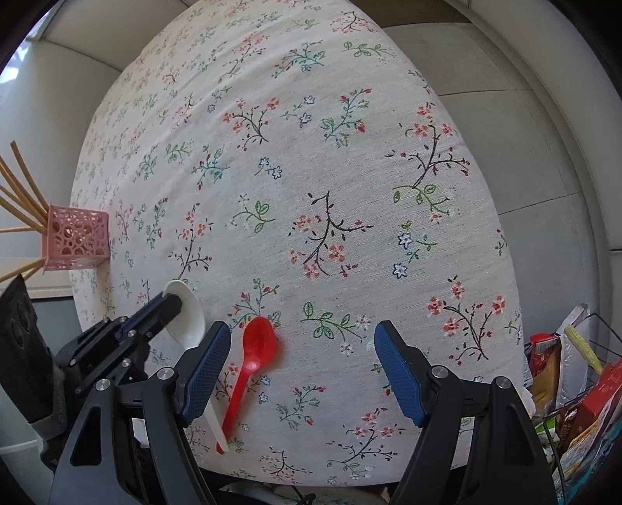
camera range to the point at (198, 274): 19 centimetres
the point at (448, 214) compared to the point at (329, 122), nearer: the point at (448, 214)
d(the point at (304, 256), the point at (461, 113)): 53 centimetres
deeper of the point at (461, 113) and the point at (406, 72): the point at (461, 113)
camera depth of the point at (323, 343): 15 centimetres
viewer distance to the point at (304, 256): 16 centimetres
